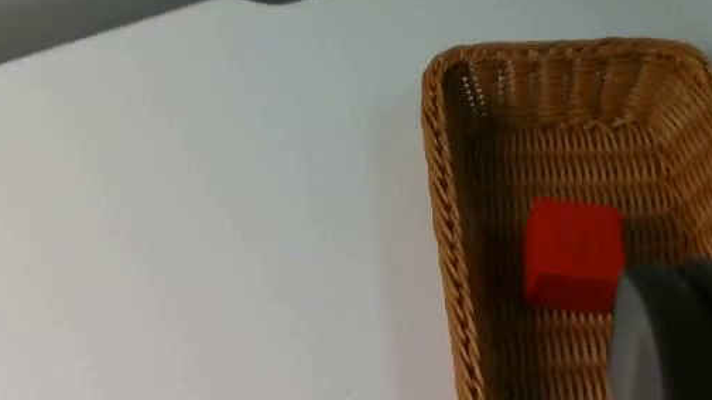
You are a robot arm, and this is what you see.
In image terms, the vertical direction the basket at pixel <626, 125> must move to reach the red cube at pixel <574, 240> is down.
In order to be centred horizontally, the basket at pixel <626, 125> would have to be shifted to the left.
